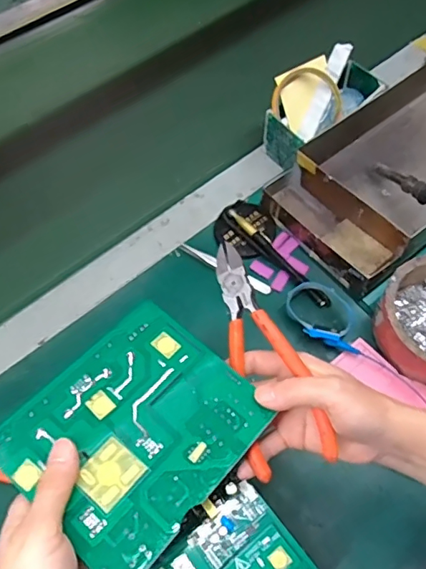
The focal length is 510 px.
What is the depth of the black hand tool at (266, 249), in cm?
56.2
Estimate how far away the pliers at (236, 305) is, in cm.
33.7
